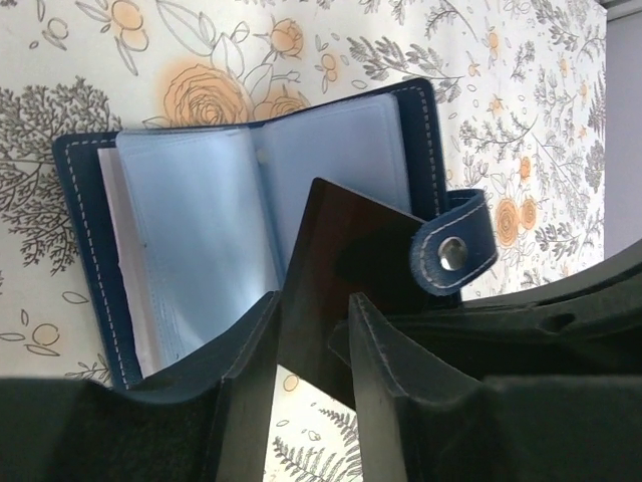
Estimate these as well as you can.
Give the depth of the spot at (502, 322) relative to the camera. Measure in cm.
12.9 cm

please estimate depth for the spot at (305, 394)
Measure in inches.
8.4 in

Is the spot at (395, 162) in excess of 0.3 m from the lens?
no

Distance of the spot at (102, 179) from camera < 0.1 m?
no

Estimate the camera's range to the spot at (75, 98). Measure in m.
0.144 m

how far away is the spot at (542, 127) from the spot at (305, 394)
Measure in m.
0.324 m

